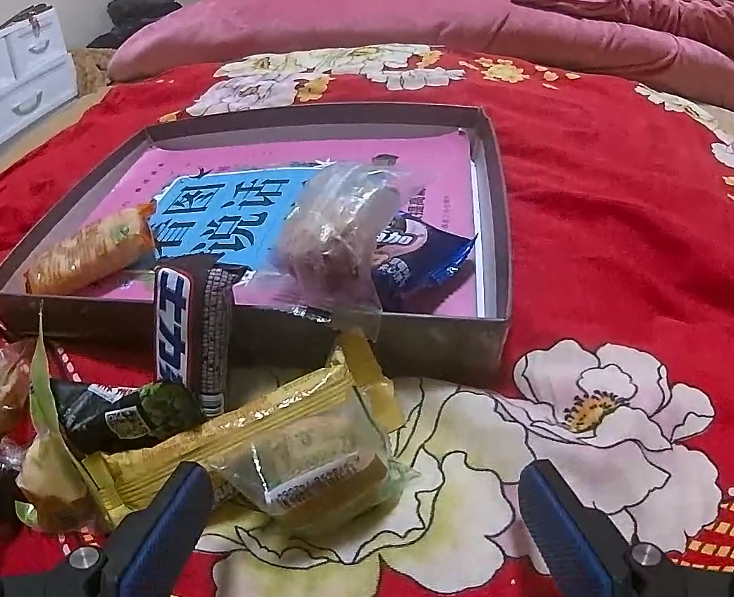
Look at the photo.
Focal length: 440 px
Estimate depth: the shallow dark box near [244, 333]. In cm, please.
~17.0 cm

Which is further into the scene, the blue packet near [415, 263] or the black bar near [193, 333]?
the blue packet

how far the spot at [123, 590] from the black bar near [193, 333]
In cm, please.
~10.0 cm

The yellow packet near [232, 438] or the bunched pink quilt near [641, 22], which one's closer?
the yellow packet

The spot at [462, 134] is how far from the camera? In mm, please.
~305 mm

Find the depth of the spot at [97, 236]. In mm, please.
~222 mm

